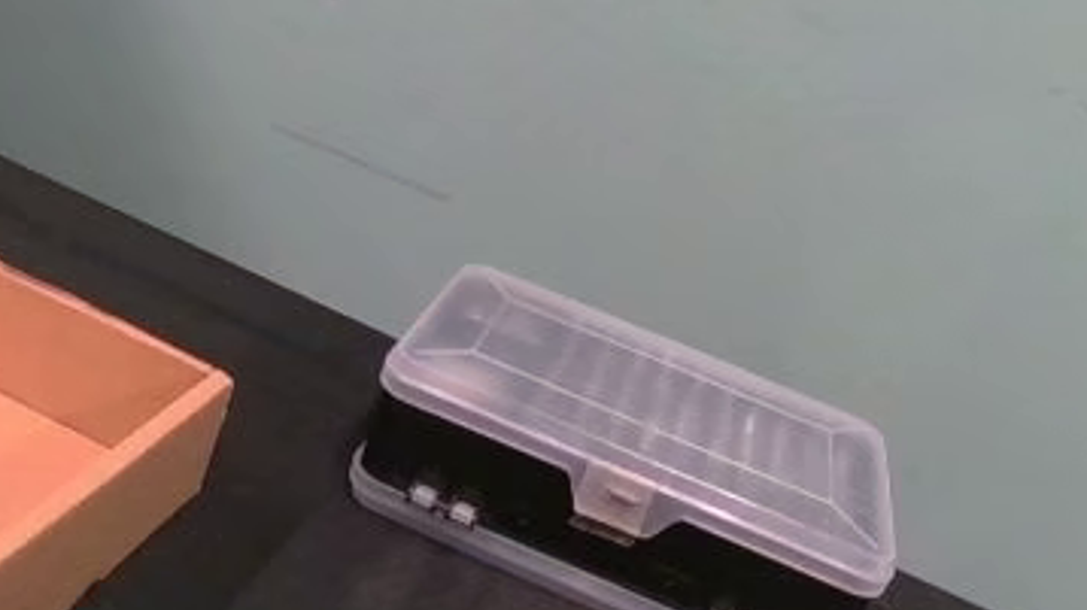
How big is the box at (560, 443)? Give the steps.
Real size ≈ 15.1 cm
Opposite edges: (383, 369), (889, 582)
Size in pixels = √((889 - 383)² + (582 - 369)²) = 549 px
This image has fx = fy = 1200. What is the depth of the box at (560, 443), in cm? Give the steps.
Depth = focal length · real size / size in pixels = 1200 · 15.1 / 549 = 33.0 cm
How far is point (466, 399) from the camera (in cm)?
34.0
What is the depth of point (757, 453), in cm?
36.2
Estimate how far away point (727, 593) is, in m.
0.339
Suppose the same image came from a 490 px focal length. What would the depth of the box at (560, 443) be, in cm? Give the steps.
Depth = focal length · real size / size in pixels = 490 · 15.1 / 549 = 13.5 cm
